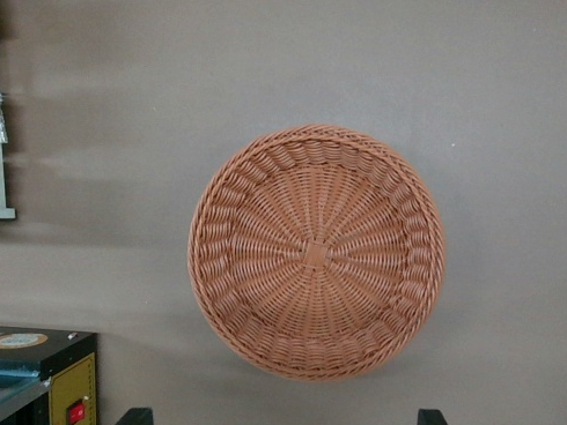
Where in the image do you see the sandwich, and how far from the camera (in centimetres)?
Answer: Can't see any sandwich.
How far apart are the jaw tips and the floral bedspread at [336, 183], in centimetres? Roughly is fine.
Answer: Not found.
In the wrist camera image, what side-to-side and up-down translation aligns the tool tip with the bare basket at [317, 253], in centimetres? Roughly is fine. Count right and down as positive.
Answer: [1, -1]
